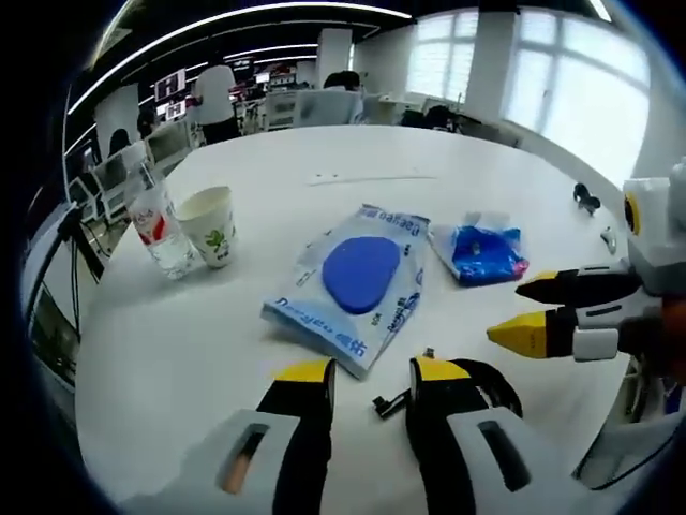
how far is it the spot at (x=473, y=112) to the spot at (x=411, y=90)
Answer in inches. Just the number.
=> 64.7
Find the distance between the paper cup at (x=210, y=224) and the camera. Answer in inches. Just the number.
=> 7.8
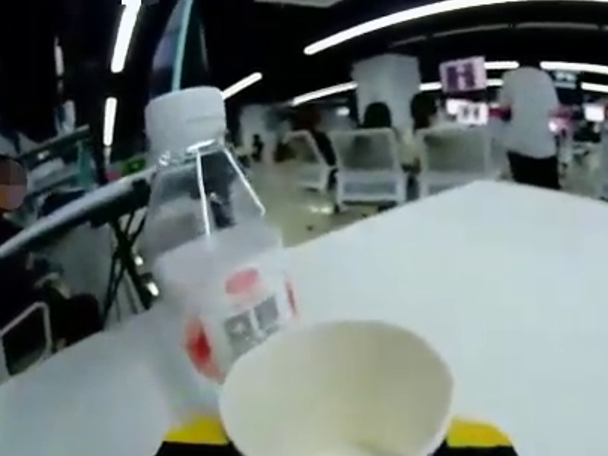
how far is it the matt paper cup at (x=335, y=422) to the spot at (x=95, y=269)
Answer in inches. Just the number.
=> 61.0
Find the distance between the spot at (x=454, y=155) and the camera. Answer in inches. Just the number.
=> 69.3
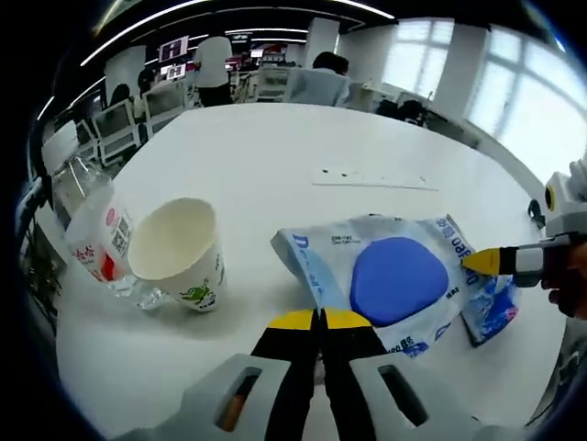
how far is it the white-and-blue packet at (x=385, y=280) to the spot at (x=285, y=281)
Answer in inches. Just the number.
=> 3.7
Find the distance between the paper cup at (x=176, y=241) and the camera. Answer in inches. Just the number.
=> 5.1
